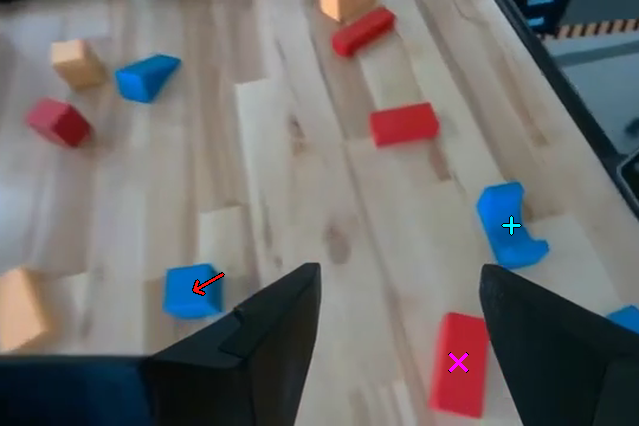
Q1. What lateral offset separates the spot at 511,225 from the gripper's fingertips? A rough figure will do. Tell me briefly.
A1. 99 millimetres to the right, approximately.

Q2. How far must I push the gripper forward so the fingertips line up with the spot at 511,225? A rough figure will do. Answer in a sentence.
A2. That'd be 187 millimetres.

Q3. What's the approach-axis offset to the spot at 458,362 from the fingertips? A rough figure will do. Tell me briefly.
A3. 101 millimetres along the approach axis.

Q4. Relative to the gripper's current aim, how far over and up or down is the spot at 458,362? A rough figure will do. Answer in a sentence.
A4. Move 44 millimetres to the right and 116 millimetres down.

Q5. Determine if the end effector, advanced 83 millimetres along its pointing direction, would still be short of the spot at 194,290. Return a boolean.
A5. true

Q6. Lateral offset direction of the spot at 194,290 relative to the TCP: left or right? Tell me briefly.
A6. The spot at 194,290? left.

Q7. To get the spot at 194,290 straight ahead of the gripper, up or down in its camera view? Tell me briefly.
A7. Down, toward the spot at 194,290.

